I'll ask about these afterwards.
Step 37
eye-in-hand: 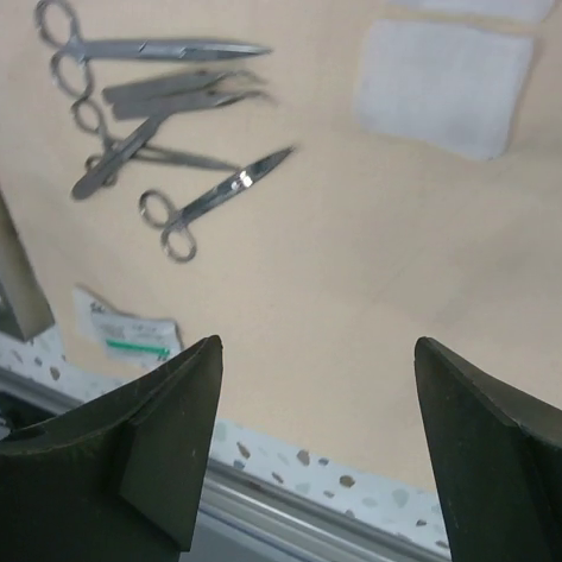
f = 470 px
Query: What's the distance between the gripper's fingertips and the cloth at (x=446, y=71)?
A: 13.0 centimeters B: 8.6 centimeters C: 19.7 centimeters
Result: A: 13.0 centimeters
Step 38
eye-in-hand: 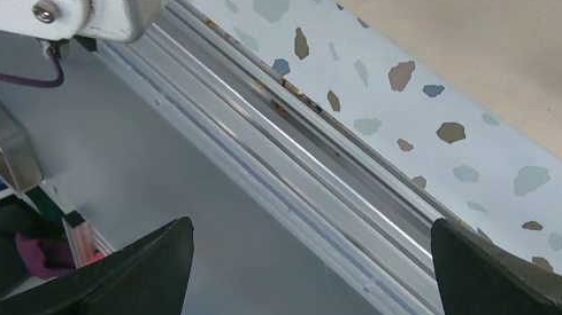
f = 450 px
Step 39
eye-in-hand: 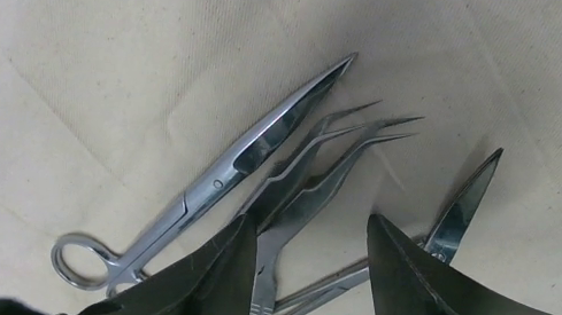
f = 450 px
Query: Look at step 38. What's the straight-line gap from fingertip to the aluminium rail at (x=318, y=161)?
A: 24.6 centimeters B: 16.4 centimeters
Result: B: 16.4 centimeters
